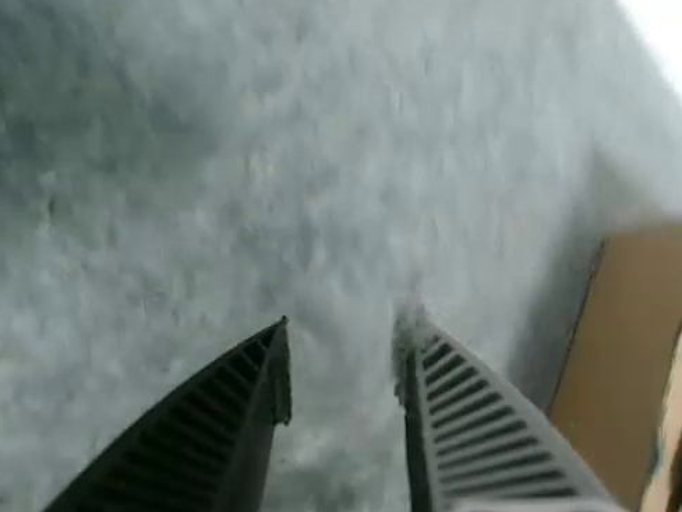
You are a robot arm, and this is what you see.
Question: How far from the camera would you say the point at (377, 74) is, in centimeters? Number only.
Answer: 24.9

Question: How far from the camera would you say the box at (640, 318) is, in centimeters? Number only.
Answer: 26.4

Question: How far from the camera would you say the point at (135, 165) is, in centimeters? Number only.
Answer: 18.5

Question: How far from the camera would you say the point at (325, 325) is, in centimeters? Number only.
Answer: 21.3

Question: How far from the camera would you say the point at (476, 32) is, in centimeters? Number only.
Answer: 29.0

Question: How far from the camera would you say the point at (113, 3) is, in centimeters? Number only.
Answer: 19.0

